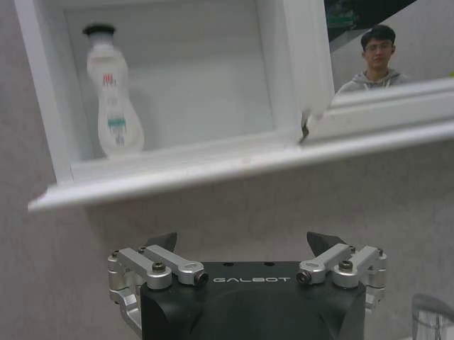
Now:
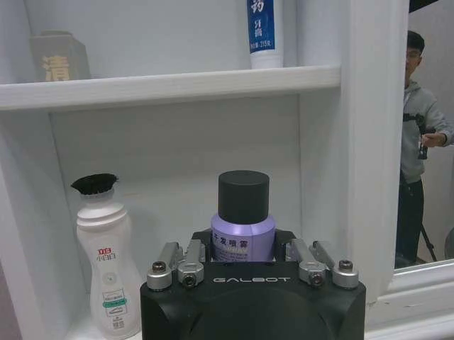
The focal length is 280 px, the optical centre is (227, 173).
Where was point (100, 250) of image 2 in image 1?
[104, 76]
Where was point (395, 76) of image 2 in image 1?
out of view
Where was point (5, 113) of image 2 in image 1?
out of view
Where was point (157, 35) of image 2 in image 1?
out of view
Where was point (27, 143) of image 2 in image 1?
[50, 11]
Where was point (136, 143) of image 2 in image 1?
[131, 35]
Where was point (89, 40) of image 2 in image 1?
out of view
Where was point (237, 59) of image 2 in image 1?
out of view
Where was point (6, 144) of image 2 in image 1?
out of view
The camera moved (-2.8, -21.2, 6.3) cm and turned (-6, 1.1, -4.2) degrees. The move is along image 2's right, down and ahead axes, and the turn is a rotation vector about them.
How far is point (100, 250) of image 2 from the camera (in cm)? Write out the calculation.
Match in image 1: (104, 76)
Lens distortion: small
With the camera's turn undone = (104, 76) rotated by (6, -1.1, 4.2) degrees = (101, 31)
Disparity in y = 31 - 250 = -219 px
Pixels from centre = 31 - 173 = -142 px
Depth = (focal length * move down - pixels from centre * move ahead) / disparity = (280 * (-21.2) - (-142) * 6.3) / (-219) = (-5936 - (-894.6)) / (-219) = -5041.4 / (-219) = 23.0 cm
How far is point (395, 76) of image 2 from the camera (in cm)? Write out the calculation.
Match in image 1: out of view, so can't triangulate
Estimated depth: about 21.5 cm
